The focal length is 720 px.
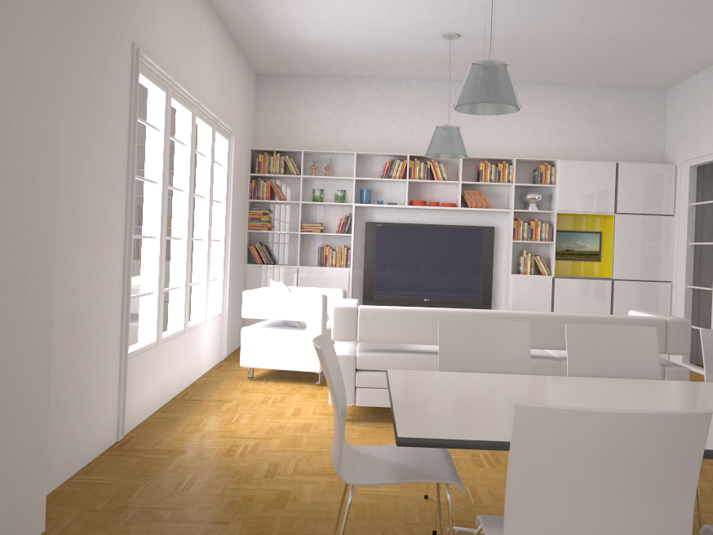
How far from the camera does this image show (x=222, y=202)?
25.4ft

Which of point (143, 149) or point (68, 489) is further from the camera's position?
point (143, 149)

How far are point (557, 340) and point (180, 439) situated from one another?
8.92ft

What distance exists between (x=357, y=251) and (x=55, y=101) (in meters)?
6.47

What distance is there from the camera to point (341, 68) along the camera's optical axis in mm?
8958

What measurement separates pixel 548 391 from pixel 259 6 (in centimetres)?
506

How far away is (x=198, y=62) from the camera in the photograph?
20.6 ft

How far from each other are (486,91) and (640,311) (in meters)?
2.42

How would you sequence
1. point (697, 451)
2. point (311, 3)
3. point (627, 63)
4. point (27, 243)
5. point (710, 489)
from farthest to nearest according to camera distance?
point (627, 63), point (311, 3), point (710, 489), point (27, 243), point (697, 451)

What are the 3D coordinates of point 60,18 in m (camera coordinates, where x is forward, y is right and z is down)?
(3.09, -1.27, -1.07)

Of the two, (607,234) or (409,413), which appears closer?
(409,413)

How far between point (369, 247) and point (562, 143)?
286 centimetres

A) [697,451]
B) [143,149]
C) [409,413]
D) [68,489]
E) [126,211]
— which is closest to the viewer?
[697,451]

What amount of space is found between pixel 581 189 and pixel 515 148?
40.0 inches

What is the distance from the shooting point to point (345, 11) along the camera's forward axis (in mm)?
6761

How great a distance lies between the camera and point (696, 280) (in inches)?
347

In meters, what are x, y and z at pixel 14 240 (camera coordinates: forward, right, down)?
(2.78, -1.31, -0.11)

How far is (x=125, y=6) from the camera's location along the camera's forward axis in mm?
4385

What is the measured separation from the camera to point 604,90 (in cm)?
937

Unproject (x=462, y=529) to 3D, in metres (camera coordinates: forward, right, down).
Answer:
(3.06, 0.45, 1.10)

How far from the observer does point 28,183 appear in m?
2.87

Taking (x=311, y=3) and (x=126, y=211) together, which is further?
(x=311, y=3)

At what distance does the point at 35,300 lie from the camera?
2.99 metres
